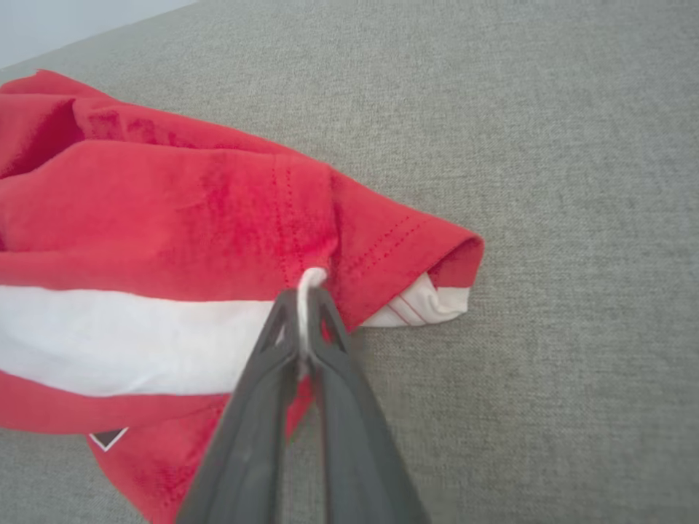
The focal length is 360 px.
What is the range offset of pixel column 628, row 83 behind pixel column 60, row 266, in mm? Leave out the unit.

43

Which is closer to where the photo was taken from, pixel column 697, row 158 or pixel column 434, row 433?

pixel column 434, row 433

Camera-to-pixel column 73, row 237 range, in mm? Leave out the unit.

121

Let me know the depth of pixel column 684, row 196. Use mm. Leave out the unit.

128

